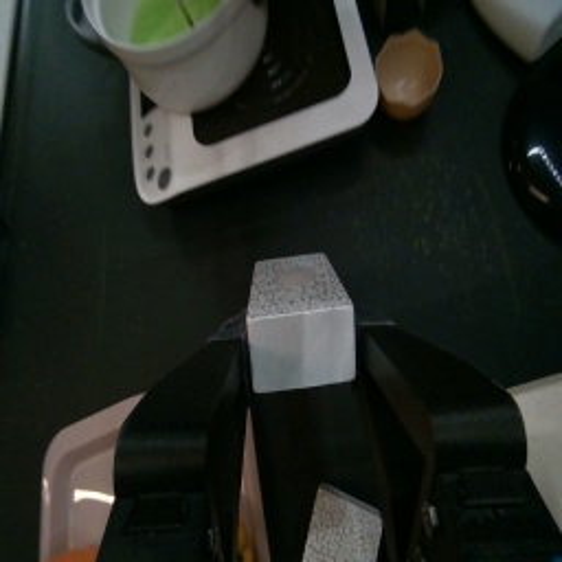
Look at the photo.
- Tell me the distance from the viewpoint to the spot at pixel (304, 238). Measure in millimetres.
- Roughly 233 millimetres.
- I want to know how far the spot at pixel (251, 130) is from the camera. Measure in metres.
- Roughly 0.222 metres.
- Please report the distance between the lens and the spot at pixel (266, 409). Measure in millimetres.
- Roughly 211 millimetres.
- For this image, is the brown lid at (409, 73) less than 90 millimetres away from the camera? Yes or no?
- No.
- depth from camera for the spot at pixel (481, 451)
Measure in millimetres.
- Roughly 63 millimetres.
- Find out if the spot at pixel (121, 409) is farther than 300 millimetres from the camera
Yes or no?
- No.
